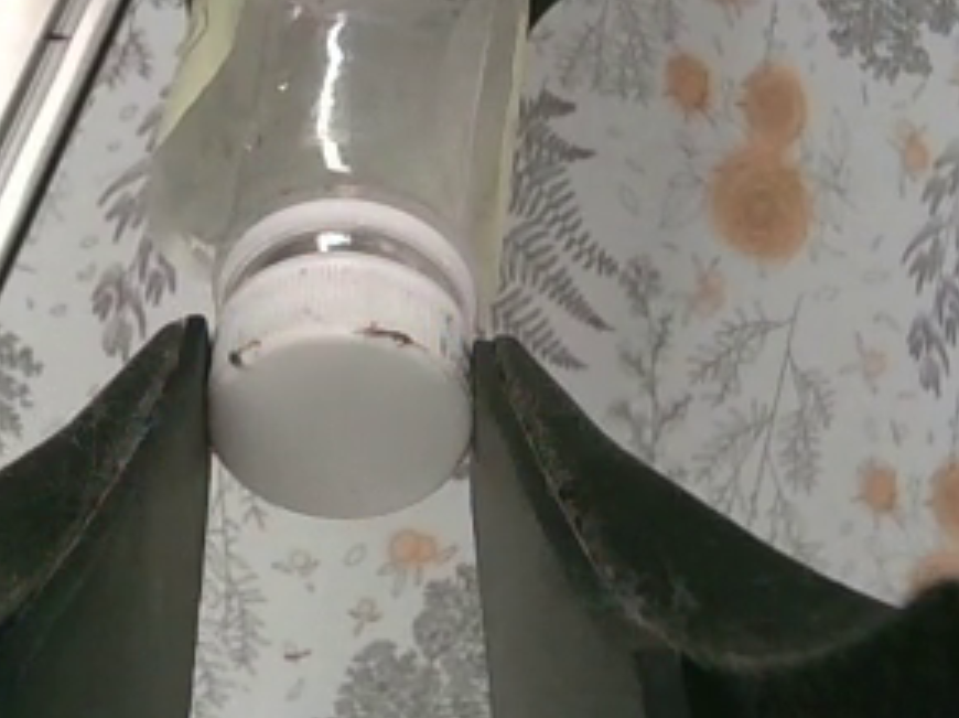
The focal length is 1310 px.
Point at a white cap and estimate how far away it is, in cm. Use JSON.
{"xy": [338, 362], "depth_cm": 13.5}
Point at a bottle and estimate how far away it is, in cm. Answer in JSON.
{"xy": [332, 163], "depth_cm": 15.5}
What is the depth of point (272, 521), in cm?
44.5
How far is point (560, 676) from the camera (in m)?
0.09
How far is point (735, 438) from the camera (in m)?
0.49
